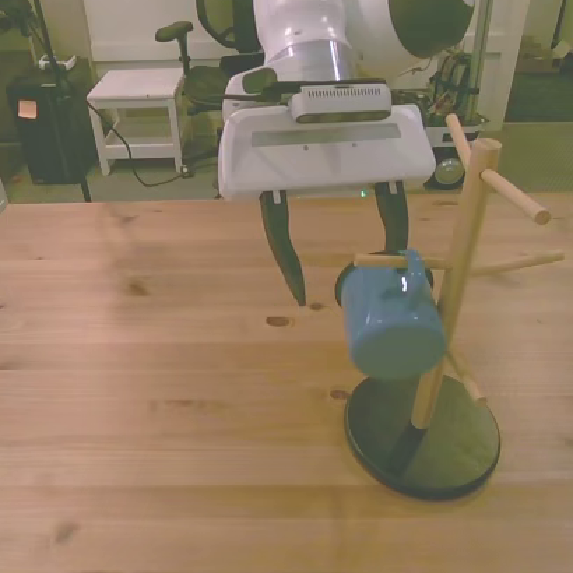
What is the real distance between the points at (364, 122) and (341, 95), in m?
0.03
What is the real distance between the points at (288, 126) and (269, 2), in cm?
12.4
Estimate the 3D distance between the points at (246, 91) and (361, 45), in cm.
14.9
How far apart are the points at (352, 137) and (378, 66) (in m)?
0.11
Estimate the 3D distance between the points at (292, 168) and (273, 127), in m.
0.04
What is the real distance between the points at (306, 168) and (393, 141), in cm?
8.9
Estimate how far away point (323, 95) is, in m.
0.50
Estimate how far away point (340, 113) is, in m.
0.50
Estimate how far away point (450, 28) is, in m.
0.52
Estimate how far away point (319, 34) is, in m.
0.50
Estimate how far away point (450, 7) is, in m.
0.51
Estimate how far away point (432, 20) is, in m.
0.51
